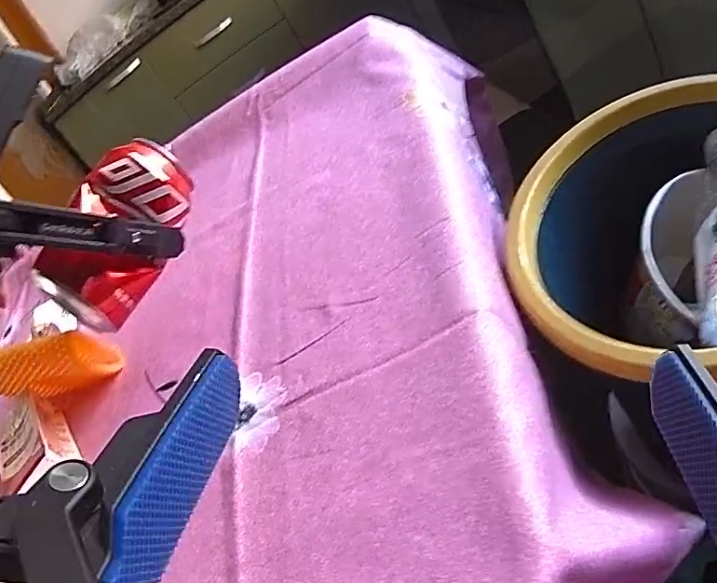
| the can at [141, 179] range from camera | 272 mm |
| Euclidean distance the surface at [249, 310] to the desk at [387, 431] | 148 mm |
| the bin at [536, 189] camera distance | 349 mm |
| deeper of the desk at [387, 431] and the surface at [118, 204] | The surface at [118, 204] |
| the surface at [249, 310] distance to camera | 352 mm |
